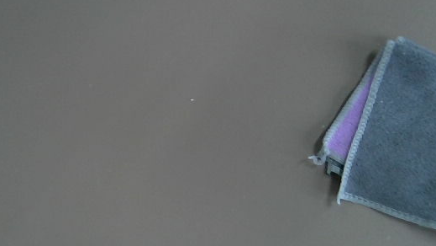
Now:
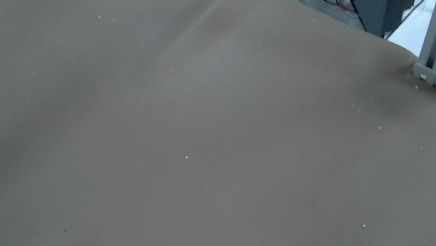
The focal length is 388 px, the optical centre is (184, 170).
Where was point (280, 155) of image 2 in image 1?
[98, 16]
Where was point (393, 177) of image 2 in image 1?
[228, 34]
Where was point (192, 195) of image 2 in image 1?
out of view
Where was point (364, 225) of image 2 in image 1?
[192, 100]
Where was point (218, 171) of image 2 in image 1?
[25, 46]
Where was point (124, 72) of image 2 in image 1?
out of view
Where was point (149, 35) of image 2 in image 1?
out of view
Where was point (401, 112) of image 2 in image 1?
out of view
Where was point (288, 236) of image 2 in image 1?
[109, 122]
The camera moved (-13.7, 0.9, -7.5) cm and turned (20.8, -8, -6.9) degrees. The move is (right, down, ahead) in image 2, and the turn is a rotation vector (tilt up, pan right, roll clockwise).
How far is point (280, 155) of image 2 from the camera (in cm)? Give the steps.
In image 1: (98, 16)
Lens distortion: small
Without the rotation = (98, 16) rotated by (-20.8, 8, 6.9) degrees = (167, 160)
Shift in x = 167 - 280 = -113 px
Pixels from centre = 167 - 184 = -17 px
Depth = (focal length · move right - pixels from centre · move ahead) / shift = (388 · (-13.7) - (-17) · (-7.5)) / (-113) = (-5315.6 - 127.5) / (-113) = -5443.1 / (-113) = 48.2 cm
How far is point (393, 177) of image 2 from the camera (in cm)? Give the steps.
In image 1: (228, 34)
Lens distortion: small
Without the rotation = (228, 34) rotated by (-20.8, 8, 6.9) degrees = (288, 188)
Shift in x = 288 - 393 = -105 px
Pixels from centre = 288 - 184 = 104 px
Depth = (focal length · move right - pixels from centre · move ahead) / shift = (388 · (-13.7) - 104 · (-7.5)) / (-105) = (-5315.6 - (-780)) / (-105) = -4535.6 / (-105) = 43.2 cm
